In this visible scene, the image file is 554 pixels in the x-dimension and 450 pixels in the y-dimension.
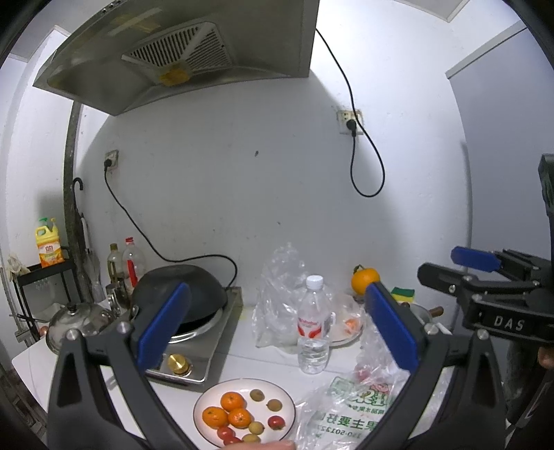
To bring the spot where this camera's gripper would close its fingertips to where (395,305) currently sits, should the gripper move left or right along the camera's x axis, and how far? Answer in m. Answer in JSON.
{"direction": "right", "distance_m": 0.056}

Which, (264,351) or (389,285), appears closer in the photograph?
(264,351)

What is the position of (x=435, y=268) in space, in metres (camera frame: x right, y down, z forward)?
(0.118, 0.033, 0.122)

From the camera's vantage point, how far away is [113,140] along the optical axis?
2.309 feet

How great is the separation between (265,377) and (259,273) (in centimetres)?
38.6

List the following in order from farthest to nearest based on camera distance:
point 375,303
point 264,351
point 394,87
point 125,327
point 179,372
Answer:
point 394,87 > point 264,351 > point 179,372 > point 375,303 > point 125,327

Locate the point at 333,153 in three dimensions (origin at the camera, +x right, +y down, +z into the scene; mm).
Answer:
(192, -233, 663)

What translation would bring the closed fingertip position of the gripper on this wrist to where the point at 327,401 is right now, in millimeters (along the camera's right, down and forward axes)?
(95, 291, 150)

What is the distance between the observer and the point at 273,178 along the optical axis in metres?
0.684

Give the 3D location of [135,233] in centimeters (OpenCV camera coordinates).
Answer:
(-57.5, 3.9, 73.4)

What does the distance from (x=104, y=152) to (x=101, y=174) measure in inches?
4.11

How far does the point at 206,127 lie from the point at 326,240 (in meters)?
0.580

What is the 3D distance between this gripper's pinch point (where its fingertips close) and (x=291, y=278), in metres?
0.421

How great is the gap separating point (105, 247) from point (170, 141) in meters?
0.581

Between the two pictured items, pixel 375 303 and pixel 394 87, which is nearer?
pixel 375 303

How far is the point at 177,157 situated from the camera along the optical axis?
695 millimetres

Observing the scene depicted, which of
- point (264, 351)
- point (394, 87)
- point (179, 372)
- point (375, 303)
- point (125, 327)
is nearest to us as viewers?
point (125, 327)

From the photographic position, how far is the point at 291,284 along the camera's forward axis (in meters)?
0.517

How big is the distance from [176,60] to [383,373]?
94.2cm

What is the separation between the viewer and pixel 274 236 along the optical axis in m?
0.703

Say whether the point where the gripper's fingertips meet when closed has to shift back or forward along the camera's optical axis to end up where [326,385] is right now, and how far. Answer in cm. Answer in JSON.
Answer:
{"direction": "forward", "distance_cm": 17.9}

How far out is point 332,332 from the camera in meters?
0.454

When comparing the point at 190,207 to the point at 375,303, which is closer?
the point at 375,303

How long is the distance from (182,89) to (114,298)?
83.0cm

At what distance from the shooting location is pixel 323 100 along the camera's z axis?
0.645 meters

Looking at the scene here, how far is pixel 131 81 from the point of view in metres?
0.528

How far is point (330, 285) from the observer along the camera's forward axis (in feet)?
2.316
